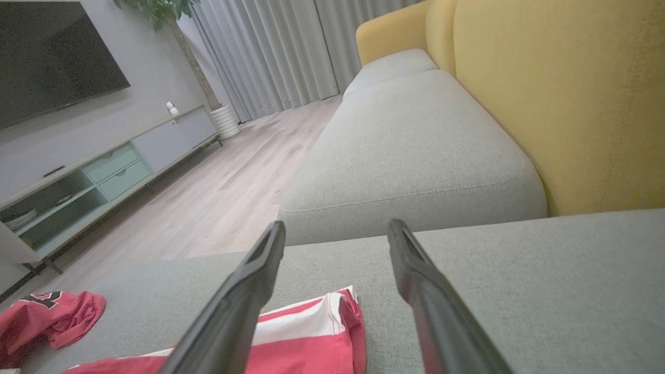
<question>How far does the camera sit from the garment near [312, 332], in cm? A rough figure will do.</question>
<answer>22 cm.</answer>
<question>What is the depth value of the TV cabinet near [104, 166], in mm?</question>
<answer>1816 mm.</answer>
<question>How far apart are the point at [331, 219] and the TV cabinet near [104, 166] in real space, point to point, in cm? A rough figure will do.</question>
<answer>212 cm.</answer>
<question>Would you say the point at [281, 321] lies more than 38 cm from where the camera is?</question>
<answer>Nope.</answer>
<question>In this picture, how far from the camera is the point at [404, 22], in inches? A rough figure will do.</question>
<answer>86 in.</answer>
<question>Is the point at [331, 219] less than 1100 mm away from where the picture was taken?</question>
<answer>Yep.</answer>
